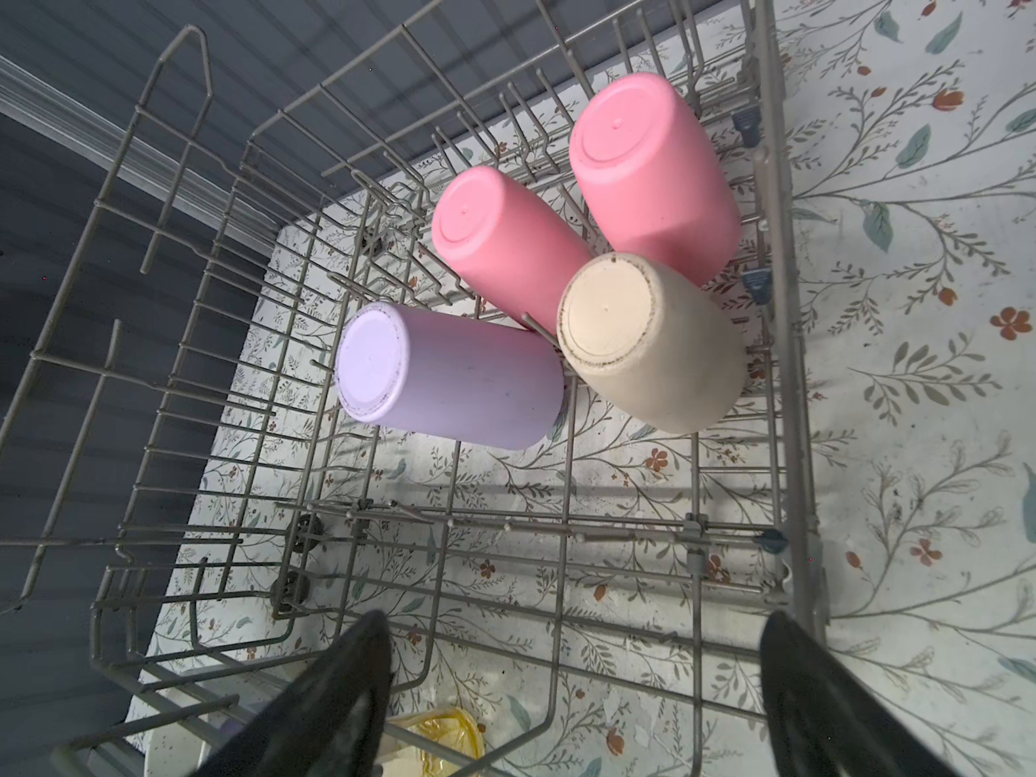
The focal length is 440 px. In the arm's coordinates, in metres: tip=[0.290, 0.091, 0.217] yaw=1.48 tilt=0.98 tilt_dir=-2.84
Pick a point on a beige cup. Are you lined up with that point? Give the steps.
Beige cup: pixel (648, 339)
Spot straight below the gripper: (741, 603)
Gap right in the image ≈ 0.004 m
Gap up in the image ≈ 0.094 m
Image right, in the arm's axes = (cos(yaw), sin(yaw)) = (cos(1.48), sin(1.48)) = (0.091, 0.996)
Image up, in the arm's axes = (-sin(yaw), cos(yaw)) = (-0.996, 0.091)
Move = gap right · image right + gap up · image up = 0.004 · (0.091, 0.996) + 0.094 · (-0.996, 0.091) = (-0.093, 0.013) m
New position = tip + move = (0.290, 0.091) + (-0.093, 0.013) = (0.197, 0.104) m
Distance to move = √((-0.093)² + 0.013²) = 0.094 m
Lined up (within 0.02 m)? 0.094 ≥ 0.02, so no
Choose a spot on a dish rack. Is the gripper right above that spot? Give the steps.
Dish rack: pixel (294, 530)
Spot straight below the gripper: (741, 603)
Gap right in the image ≈ -0.359 m
Gap up in the image ≈ 0.053 m
Image right, in the arm's axes = (cos(yaw), sin(yaw)) = (cos(1.48), sin(1.48)) = (0.091, 0.996)
Image up, in the arm's axes = (-sin(yaw), cos(yaw)) = (-0.996, 0.091)
Move = gap right · image right + gap up · image up = -0.359 · (0.091, 0.996) + 0.053 · (-0.996, 0.091) = (-0.085, -0.353) m
New position = tip + move = (0.290, 0.091) + (-0.085, -0.353) = (0.205, -0.262) m
Distance to move = √((-0.085)² + (-0.353)²) = 0.363 m
Lined up (within 0.02 m)? 0.363 ≥ 0.02, so no
